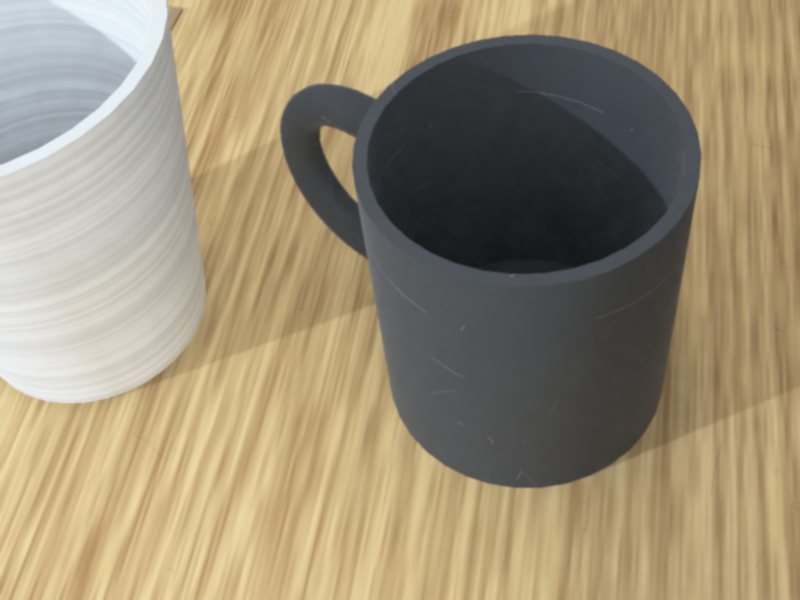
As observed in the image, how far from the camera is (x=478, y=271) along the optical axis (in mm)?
214

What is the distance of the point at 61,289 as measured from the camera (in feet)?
0.830

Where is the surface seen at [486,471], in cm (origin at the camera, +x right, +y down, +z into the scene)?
(2.0, 4.1, 27.1)

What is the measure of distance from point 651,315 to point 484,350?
36 millimetres

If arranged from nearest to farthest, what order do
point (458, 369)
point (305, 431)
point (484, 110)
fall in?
point (458, 369), point (484, 110), point (305, 431)

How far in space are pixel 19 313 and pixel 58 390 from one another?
4.1cm

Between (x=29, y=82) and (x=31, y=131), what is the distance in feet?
0.049

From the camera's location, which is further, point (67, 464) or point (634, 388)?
point (67, 464)

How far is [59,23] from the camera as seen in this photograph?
0.285 meters

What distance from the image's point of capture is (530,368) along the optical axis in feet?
0.764

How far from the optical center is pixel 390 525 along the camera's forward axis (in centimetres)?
27.2

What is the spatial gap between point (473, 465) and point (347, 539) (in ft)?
0.113

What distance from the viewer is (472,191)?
11.28 inches

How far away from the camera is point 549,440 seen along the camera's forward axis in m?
0.257

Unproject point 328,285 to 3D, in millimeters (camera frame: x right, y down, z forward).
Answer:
(-20, -4, 317)

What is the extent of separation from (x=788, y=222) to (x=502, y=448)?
0.375ft

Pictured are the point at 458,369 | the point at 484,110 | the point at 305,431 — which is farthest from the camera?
the point at 305,431

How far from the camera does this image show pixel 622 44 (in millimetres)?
365

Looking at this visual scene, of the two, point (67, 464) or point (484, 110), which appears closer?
point (484, 110)

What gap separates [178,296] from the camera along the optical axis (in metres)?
0.289

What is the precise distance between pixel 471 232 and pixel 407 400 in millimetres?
52

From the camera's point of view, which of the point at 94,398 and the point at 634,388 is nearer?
the point at 634,388

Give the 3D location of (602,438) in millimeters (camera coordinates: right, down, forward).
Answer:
(46, 32, 263)
